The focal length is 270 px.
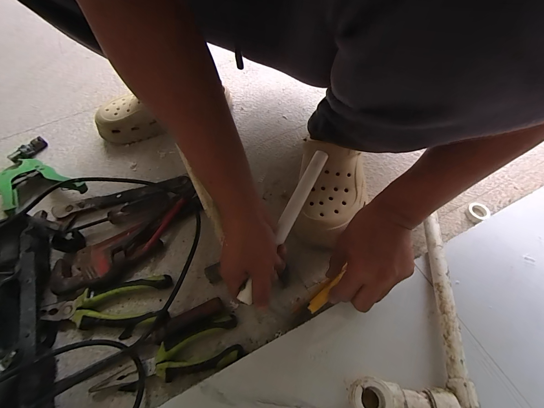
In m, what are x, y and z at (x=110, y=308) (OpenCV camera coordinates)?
(-0.235, 0.153, 0.388)

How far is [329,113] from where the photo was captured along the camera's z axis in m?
0.39

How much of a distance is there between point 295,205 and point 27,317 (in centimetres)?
37.1

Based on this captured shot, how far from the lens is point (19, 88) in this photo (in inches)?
25.94

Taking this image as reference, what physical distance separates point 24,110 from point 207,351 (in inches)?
27.35

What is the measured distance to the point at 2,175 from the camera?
1.572ft

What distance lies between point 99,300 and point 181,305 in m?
0.11

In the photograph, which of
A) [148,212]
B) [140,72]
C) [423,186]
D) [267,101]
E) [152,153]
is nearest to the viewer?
[140,72]

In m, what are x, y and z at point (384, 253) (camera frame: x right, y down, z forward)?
(0.125, 0.055, 0.295)

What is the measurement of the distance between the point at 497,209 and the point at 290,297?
0.38 meters

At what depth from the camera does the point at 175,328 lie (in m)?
0.36

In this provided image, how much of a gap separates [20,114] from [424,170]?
83.1 centimetres

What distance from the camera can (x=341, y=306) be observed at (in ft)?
1.17

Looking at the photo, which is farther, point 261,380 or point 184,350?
point 184,350

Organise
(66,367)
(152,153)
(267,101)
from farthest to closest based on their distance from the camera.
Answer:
(267,101), (152,153), (66,367)

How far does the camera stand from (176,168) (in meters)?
0.53

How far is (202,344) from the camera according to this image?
1.180 ft

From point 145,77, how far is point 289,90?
1.382ft

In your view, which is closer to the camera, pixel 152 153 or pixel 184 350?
pixel 184 350

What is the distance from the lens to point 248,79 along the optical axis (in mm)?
661

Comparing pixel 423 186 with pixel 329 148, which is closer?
pixel 423 186

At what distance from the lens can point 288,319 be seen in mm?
376

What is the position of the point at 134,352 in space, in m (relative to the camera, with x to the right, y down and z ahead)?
(-0.177, 0.192, 0.342)
